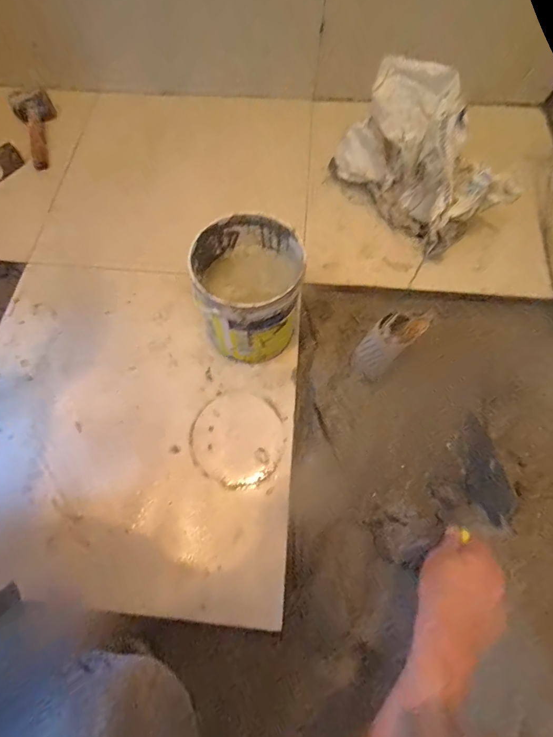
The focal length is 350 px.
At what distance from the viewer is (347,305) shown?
0.723m

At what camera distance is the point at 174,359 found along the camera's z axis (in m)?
0.647

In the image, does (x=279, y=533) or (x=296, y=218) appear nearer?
(x=279, y=533)

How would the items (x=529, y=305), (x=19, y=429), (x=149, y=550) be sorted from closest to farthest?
(x=149, y=550)
(x=19, y=429)
(x=529, y=305)

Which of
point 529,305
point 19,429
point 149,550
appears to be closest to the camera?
point 149,550

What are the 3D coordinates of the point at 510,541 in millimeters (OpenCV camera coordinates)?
(366, 272, 570)

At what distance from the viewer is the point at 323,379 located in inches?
25.40

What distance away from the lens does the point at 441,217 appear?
664 millimetres

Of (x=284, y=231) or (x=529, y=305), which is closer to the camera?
(x=284, y=231)

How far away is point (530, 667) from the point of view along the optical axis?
0.529m

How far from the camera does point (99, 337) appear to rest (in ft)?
2.168

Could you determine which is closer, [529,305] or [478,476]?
[478,476]

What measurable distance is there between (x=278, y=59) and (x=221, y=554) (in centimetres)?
105.8

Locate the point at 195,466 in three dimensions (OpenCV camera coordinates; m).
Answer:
(-0.135, 0.163, 0.575)

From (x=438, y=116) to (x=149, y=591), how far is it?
0.930 m

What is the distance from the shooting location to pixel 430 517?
0.571m

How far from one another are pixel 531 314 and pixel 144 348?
771mm

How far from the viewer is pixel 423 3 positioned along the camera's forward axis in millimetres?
863

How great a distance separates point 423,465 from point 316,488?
189mm

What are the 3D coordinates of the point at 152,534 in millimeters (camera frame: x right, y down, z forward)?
(-193, 259, 536)

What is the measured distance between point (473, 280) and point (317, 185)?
407 millimetres

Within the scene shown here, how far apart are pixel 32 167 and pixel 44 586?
898 mm

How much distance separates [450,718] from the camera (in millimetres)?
302
